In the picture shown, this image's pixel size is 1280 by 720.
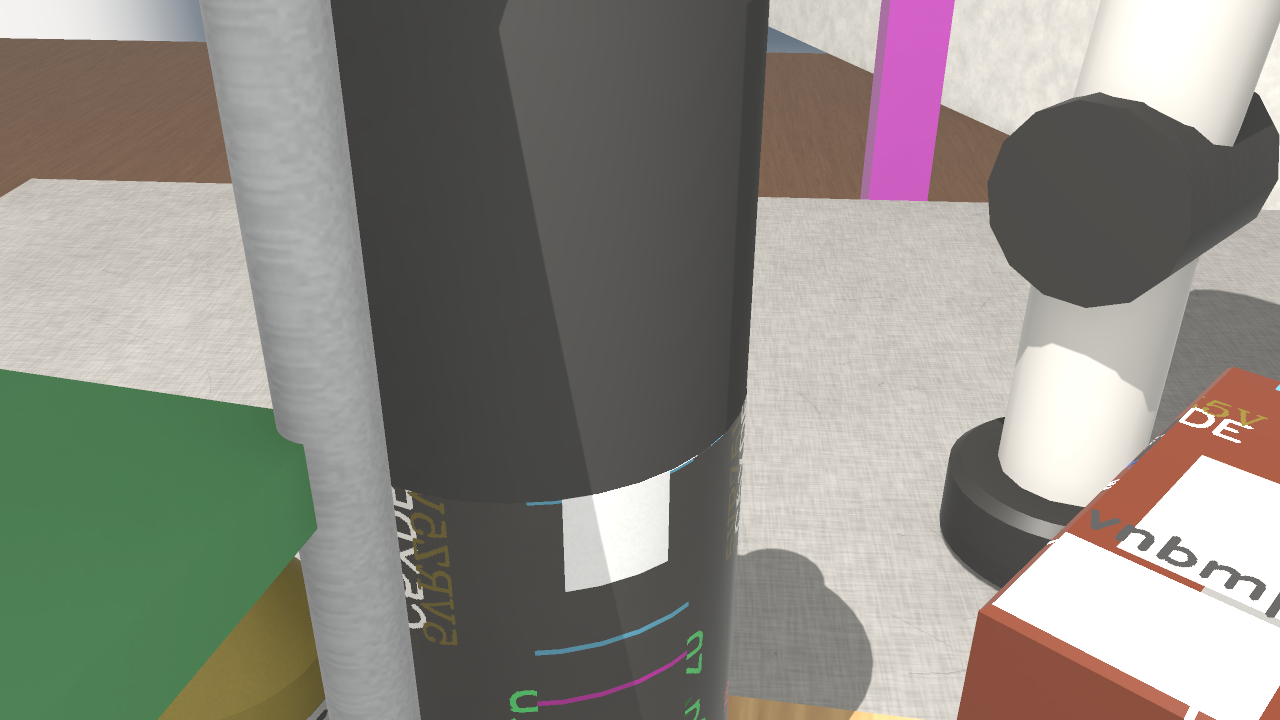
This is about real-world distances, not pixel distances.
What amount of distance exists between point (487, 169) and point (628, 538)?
0.238 feet

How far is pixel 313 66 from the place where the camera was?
122 mm

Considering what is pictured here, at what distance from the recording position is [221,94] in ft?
0.40

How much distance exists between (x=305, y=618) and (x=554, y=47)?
154 mm

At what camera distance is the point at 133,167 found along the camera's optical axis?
3.12 metres

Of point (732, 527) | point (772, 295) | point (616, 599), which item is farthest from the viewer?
point (772, 295)

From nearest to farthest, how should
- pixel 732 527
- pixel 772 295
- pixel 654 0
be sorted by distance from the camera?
1. pixel 654 0
2. pixel 732 527
3. pixel 772 295

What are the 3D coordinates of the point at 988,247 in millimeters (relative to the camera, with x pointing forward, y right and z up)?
(687, 219, 71)

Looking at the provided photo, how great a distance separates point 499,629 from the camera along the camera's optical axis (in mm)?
197

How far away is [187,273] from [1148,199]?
1.734 feet

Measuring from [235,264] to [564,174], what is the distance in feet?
1.81

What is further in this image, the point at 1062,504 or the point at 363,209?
the point at 1062,504

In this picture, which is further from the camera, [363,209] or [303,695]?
[303,695]

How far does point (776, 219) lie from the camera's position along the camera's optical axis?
0.73 metres

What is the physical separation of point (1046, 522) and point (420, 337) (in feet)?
0.92

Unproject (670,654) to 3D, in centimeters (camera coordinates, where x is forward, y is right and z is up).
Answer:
(21.4, 0.6, -5.8)

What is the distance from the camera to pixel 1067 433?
37.7 centimetres

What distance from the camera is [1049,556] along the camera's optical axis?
4.06 inches

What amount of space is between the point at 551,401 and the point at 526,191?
0.04 meters

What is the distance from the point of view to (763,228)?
713 millimetres

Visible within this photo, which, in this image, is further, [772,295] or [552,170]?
[772,295]

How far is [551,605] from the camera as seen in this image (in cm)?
19.5

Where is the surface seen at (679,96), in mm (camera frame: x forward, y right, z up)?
(161, 6, 39)
